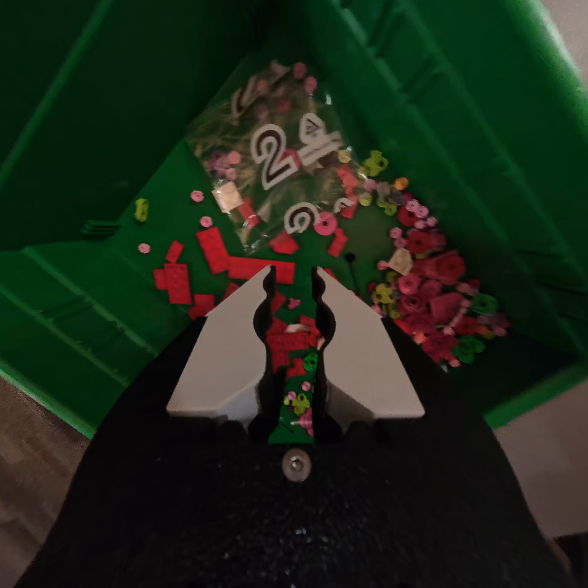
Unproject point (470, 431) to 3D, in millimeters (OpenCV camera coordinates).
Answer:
(43, 33, 60)

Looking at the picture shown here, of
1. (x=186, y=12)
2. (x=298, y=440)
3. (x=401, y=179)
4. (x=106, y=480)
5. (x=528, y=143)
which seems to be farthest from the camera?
(x=298, y=440)

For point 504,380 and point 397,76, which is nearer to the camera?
point 397,76

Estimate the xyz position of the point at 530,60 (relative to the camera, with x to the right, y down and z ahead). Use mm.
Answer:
(65, -64, 68)

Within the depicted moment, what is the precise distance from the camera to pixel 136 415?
0.062 metres

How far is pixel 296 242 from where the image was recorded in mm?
178

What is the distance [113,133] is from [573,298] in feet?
0.786

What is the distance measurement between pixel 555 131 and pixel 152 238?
0.213 metres

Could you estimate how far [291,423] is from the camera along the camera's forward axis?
8.67 inches

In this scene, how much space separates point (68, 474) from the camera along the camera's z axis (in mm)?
1382

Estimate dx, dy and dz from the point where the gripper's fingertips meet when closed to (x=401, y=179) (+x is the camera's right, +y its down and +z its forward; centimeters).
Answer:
(6.7, -5.7, 0.3)

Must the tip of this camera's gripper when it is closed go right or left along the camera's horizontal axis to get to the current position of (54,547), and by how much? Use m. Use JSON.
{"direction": "left", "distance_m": 0.041}

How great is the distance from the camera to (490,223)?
12.6 centimetres

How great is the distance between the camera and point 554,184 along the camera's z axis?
86 millimetres

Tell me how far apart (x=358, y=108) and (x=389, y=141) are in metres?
0.026

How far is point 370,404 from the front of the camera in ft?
0.213

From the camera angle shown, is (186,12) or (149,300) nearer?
(186,12)

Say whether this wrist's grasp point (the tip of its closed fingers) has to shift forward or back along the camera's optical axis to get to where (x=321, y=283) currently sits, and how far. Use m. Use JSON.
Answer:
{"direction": "back", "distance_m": 0.035}

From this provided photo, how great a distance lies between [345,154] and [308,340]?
133 mm

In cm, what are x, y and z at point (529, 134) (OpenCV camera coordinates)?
(7.7, -5.2, 8.1)

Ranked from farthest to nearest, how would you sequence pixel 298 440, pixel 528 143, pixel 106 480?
pixel 298 440 → pixel 528 143 → pixel 106 480

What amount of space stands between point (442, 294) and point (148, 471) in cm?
19.8

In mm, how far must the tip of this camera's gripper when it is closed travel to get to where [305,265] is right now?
32

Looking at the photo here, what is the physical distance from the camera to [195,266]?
0.188 metres

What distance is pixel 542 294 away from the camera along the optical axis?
133mm

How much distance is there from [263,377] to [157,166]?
16.7cm

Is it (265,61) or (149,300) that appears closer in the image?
(265,61)
